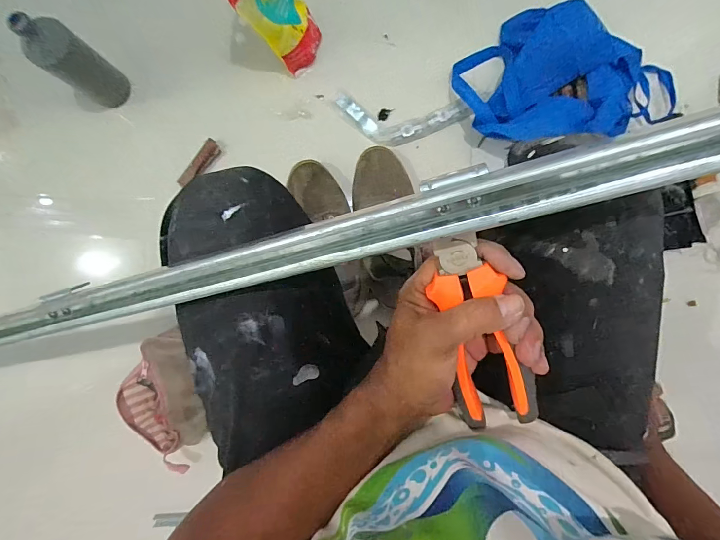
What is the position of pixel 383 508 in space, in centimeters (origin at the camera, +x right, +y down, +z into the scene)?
(1.5, 15.4, 25.0)

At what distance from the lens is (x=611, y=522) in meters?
0.235

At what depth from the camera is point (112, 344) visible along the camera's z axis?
3.786 ft

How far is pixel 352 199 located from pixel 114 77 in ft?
1.573

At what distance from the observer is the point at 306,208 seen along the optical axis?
678mm

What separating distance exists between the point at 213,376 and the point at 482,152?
612mm

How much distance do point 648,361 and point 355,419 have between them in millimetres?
268

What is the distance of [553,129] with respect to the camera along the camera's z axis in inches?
24.40

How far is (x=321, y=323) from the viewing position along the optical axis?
1.170ft

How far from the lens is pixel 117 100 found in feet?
2.248

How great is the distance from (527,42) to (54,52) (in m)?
0.753

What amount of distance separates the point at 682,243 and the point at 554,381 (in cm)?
57.5

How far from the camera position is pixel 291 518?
26.9 cm

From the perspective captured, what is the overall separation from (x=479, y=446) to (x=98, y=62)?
0.801 m

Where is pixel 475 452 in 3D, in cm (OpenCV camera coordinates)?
(7.9, 12.5, 26.4)

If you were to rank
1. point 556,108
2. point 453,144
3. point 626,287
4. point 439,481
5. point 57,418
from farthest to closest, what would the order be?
point 57,418 → point 453,144 → point 556,108 → point 626,287 → point 439,481

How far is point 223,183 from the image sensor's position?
0.330 metres

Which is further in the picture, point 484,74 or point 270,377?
point 484,74

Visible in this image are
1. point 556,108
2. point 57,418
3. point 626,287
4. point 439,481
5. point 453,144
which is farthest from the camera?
point 57,418

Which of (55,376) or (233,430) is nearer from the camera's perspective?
(233,430)

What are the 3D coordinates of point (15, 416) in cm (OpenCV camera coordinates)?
(-79.0, 33.5, 86.6)

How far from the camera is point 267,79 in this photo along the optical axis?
73.0 centimetres
